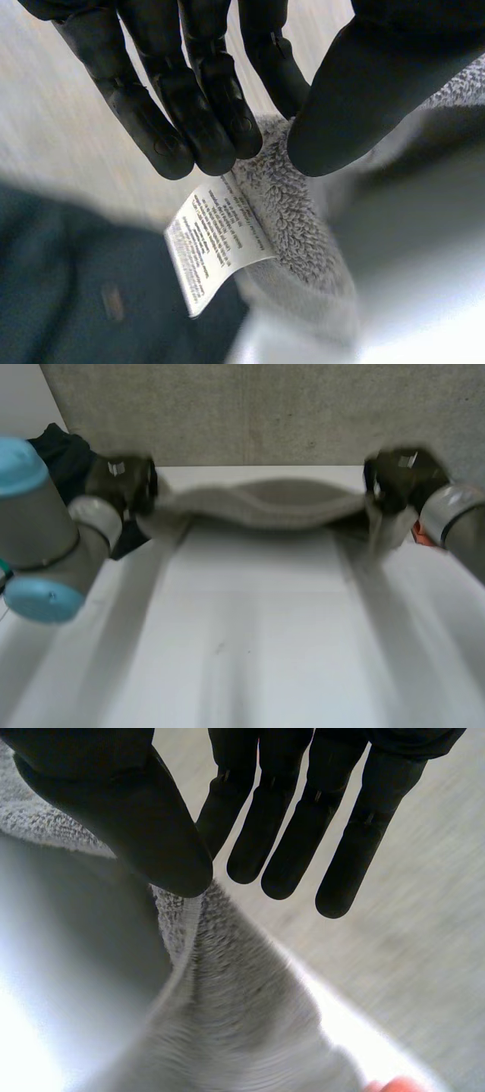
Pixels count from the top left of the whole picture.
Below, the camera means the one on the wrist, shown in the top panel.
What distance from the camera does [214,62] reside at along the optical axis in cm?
12.8

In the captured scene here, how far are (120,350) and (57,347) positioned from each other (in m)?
0.045

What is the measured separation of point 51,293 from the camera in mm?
258

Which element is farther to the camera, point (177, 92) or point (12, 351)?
point (12, 351)

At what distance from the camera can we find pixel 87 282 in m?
0.278

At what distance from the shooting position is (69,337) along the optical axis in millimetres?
253

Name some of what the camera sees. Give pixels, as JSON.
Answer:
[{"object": "white care label", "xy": [218, 244]}]

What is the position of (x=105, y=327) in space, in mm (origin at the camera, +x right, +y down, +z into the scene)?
(-113, 120, 266)

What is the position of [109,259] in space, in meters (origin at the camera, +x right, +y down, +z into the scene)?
(-0.122, 0.071, 0.296)

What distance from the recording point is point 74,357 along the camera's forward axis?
0.249 m

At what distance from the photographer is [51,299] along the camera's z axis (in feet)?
0.842

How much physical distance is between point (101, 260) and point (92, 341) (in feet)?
0.218

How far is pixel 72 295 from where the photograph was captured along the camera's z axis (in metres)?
0.266

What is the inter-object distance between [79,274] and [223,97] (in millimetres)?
231

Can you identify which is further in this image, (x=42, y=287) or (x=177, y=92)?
(x=42, y=287)

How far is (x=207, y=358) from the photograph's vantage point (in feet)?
0.949
